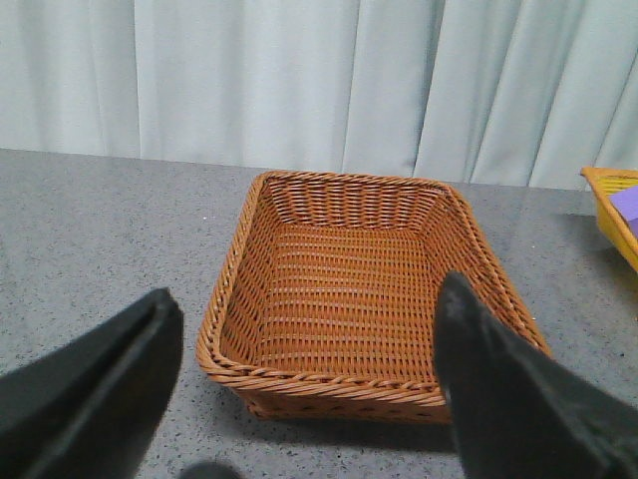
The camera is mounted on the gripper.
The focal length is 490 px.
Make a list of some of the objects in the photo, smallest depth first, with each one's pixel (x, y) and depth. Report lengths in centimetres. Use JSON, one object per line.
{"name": "brown wicker basket", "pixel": [324, 295], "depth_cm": 47.3}
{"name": "yellow plastic bin", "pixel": [604, 183], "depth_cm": 64.0}

